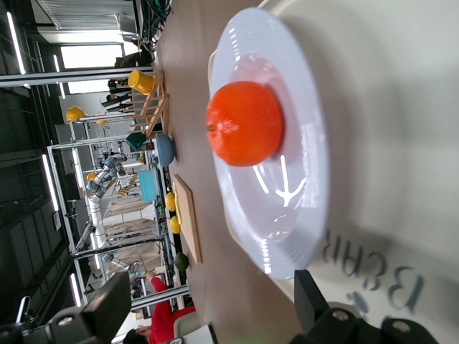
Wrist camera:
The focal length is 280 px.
From the hand camera, give the orange @ column 244, row 123's vertical offset from the gripper centerline. [millimeters]

92 up

If the end effector travels 40 mm straight along where it's pointed, does it stop short of the orange @ column 244, row 123?

yes

I'm aiming for the orange @ column 244, row 123: left or right from here?

right

